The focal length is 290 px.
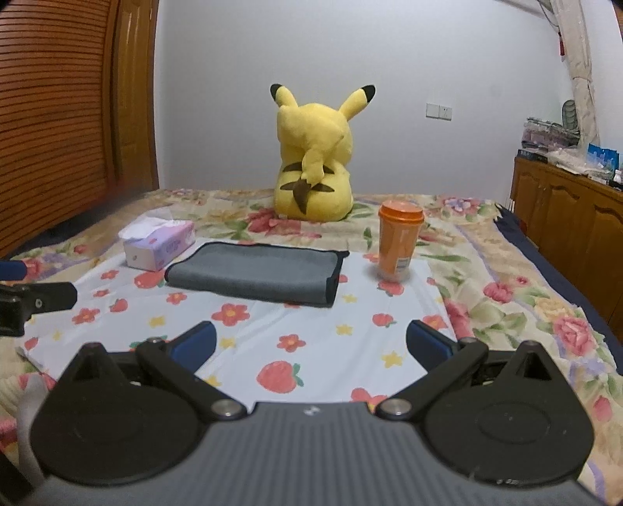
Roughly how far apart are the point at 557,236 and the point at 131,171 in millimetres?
2587

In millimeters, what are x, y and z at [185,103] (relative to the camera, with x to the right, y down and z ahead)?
(-900, -1067, 1677)

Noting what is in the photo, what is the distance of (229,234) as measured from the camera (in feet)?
2.451

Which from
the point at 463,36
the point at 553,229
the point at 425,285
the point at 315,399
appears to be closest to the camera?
the point at 315,399

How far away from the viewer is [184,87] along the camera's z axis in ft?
5.329

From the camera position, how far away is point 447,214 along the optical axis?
932mm

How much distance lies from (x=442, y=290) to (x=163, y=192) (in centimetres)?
108.1

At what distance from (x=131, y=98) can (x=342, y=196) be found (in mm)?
1680

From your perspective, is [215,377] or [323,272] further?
[323,272]

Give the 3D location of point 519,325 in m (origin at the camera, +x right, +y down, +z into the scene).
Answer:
(0.358, 0.121, 0.396)

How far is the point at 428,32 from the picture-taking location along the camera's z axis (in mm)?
1282

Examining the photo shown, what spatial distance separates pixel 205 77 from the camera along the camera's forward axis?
1.583m

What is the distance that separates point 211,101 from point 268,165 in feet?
2.021

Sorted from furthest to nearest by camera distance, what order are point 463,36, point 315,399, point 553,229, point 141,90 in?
point 141,90
point 463,36
point 553,229
point 315,399

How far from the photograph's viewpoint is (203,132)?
1.759 m

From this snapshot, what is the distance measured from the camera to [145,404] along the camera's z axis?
1.97 inches

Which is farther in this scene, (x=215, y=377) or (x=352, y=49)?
(x=352, y=49)

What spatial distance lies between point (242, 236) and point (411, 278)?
1.431 feet

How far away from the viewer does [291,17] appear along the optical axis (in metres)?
1.355

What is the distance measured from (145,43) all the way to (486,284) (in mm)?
2365

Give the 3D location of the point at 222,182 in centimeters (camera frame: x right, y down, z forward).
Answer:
(-62.9, -50.8, 189.5)

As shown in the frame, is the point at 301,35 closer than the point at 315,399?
No

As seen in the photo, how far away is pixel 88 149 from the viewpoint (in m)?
0.756
